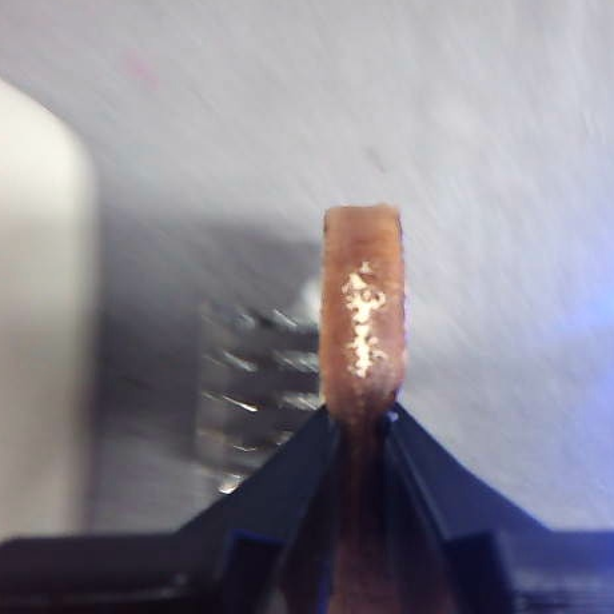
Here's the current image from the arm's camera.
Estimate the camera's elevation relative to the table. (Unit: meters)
0.296 m.
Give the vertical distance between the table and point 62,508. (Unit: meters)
0.027 m.
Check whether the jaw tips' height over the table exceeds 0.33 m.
No.
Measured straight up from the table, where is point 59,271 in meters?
0.039 m.
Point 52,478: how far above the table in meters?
0.038 m.
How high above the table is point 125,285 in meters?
0.000 m.
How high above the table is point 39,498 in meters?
0.047 m.
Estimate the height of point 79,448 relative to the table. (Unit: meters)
0.017 m.
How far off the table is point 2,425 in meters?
0.074 m.
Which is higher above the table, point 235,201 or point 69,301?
Point 69,301.
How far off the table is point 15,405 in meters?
0.067 m.
